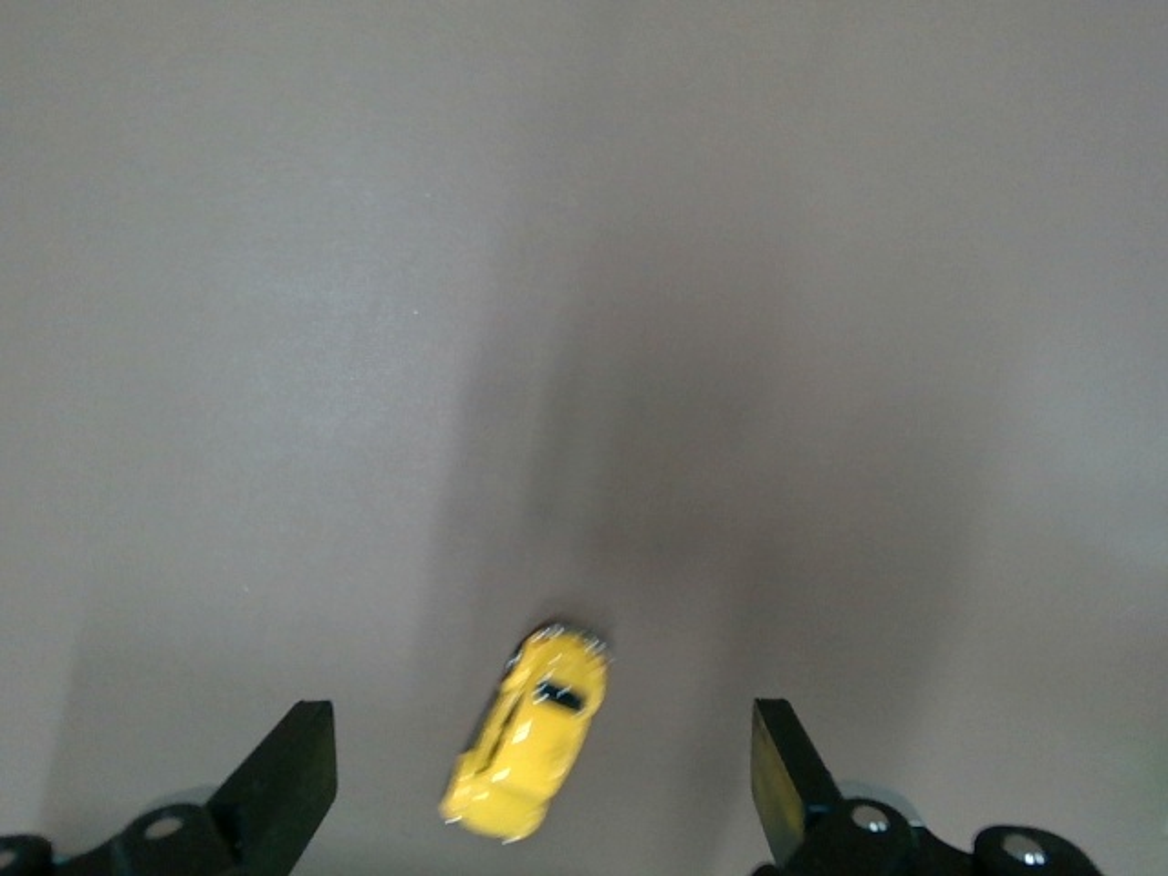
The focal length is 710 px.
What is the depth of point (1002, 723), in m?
0.40
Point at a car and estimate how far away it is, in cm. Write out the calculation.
Position in the image: (530, 730)
Opposite edges: (478, 832), (585, 629)
Size in the image = √((585 - 478)² + (832 - 629)²) = 229 px
True size ≈ 10.6 cm
Distance = focal length × true size / size in the image = 710 × 10.6 / 229 = 32.9 cm
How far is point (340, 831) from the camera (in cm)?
34.8
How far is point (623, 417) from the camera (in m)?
0.34
